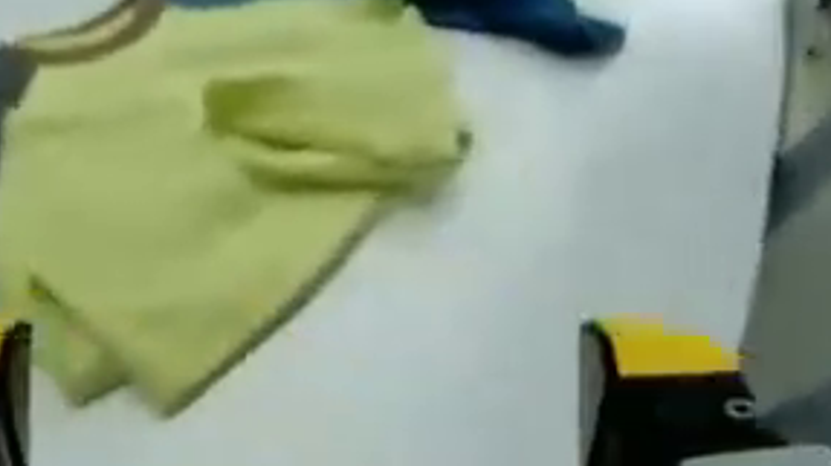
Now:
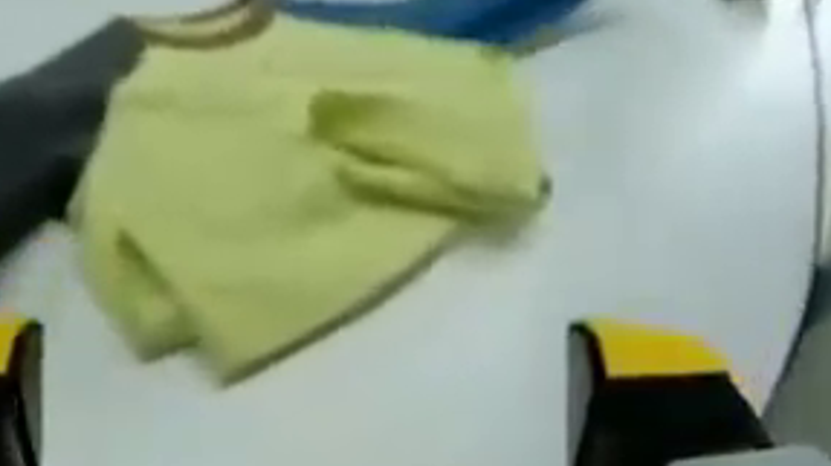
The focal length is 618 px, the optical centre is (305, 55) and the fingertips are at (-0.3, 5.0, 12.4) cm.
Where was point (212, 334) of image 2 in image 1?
[144, 365]
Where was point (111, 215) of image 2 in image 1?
[19, 259]
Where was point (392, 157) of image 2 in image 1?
[304, 140]
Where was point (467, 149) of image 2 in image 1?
[383, 116]
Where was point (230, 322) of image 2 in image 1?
[160, 349]
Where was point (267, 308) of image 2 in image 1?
[196, 326]
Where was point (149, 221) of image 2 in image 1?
[58, 257]
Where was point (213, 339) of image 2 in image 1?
[145, 370]
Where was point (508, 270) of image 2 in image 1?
[438, 237]
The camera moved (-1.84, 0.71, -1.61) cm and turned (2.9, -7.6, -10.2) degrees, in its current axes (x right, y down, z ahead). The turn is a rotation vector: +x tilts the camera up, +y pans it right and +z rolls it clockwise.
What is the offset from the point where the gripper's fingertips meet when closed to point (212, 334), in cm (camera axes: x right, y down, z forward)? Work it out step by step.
In image 1: (144, 365)
Lens distortion: too large to triangulate
Depth by eye ≈ 22.6 cm
Right of the camera ≈ -3.7 cm
Down from the camera ≈ 11.1 cm
Offset = (right, down, depth) − fingertips = (-3.7, 11.1, 22.6) − (-0.3, 5.0, 12.4) = (-3.4, 6.1, 10.2) cm
Between the fingers? no
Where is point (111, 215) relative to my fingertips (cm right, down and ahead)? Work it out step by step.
In image 1: (19, 259)
Lens distortion: too large to triangulate
Depth by eye ≈ 27.5 cm
Right of the camera ≈ -9.2 cm
Down from the camera ≈ 7.6 cm
Offset = (right, down, depth) − fingertips = (-9.2, 7.6, 27.5) − (-0.3, 5.0, 12.4) = (-8.9, 2.6, 15.1) cm
Between the fingers? no
